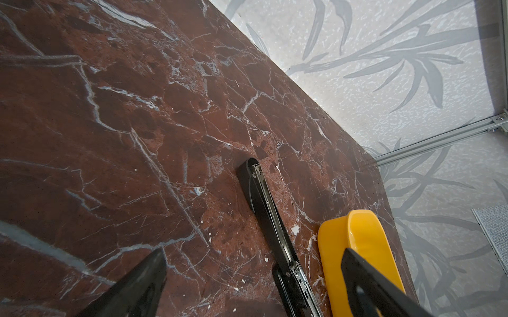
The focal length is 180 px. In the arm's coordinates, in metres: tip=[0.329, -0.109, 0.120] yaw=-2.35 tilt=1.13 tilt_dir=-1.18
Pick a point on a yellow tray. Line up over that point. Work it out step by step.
Yellow tray: pixel (339, 230)
Going straight down, the gripper lands at: (175, 264)
Offset right in the image ≈ 0.233 m
Offset up in the image ≈ 0.043 m
Image right, in the arm's axes = (cos(yaw), sin(yaw)) = (cos(-2.35), sin(-2.35)) = (-0.703, -0.711)
Image up, in the arm's axes = (-sin(yaw), cos(yaw)) = (0.711, -0.703)
Move = offset right × image right + offset up × image up = 0.233 × (-0.703, -0.711) + 0.043 × (0.711, -0.703) = (-0.133, -0.196) m
Target = tip + move = (0.329, -0.109) + (-0.133, -0.196) = (0.196, -0.305) m
Distance to move = √((-0.133)² + (-0.196)²) = 0.237 m
Lined up before the move (within 0.02 m)? 0.237 ≥ 0.02, so no
